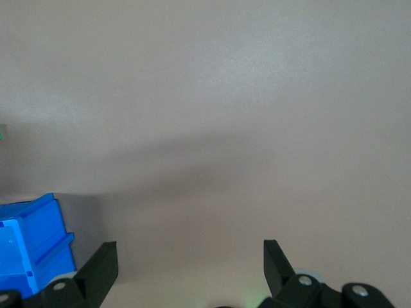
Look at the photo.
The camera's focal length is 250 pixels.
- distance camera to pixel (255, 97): 558 millimeters
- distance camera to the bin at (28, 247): 517 millimeters
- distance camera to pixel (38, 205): 582 millimeters
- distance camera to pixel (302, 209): 613 millimeters
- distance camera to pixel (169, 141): 593 millimeters
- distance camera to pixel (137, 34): 540 millimeters
